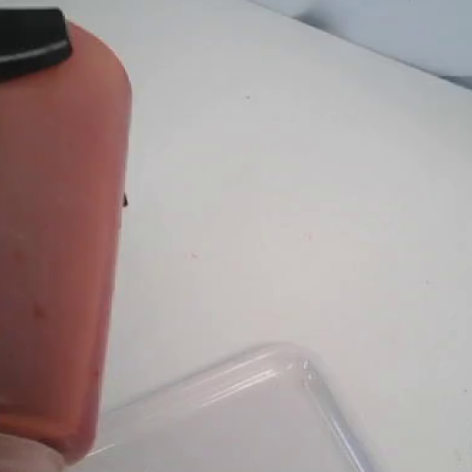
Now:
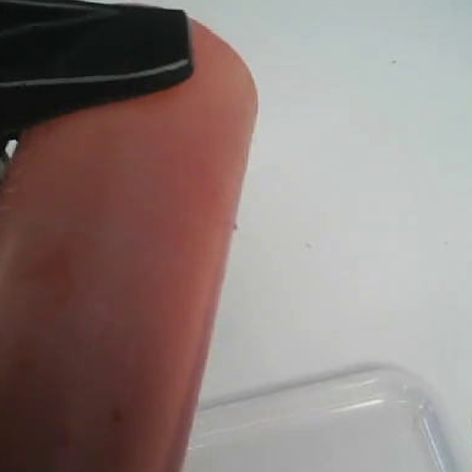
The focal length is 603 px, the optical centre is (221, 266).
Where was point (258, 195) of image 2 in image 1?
[141, 215]
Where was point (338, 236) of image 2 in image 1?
[219, 241]
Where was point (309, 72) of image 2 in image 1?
[175, 107]
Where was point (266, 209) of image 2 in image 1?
[151, 226]
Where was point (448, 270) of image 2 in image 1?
[314, 257]
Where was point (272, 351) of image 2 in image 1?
[172, 347]
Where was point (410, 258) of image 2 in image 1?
[281, 251]
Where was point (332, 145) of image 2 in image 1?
[203, 166]
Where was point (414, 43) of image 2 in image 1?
[262, 77]
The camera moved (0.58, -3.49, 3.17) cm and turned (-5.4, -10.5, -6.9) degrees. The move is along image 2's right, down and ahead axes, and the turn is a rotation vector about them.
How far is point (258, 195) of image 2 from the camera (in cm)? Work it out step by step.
Same point in image 1: (141, 215)
Lens distortion: small
Without the rotation = (141, 215) rotated by (5.4, 10.5, 6.9) degrees = (262, 155)
Disparity in y = 155 − 195 = -40 px
Pixels from centre = 155 − 266 = -111 px
Depth = (focal length × move down − pixels from centre × move ahead) ÷ disparity = (603 × (-3.49) − (-111) × 3.17) ÷ (-40) = (-2104.47 − (-351.87)) ÷ (-40) = -1752.6 ÷ (-40) = 43.8 cm
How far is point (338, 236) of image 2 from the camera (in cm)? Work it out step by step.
Same point in image 1: (219, 241)
Lens distortion: small
Without the rotation = (219, 241) rotated by (5.4, 10.5, 6.9) degrees = (338, 189)
Disparity in y = 189 − 236 = -47 px
Pixels from centre = 189 − 266 = -77 px
Depth = (focal length × move down − pixels from centre × move ahead) ÷ disparity = (603 × (-3.49) − (-77) × 3.17) ÷ (-47) = (-2104.47 − (-244.09)) ÷ (-47) = -1860.38 ÷ (-47) = 39.6 cm
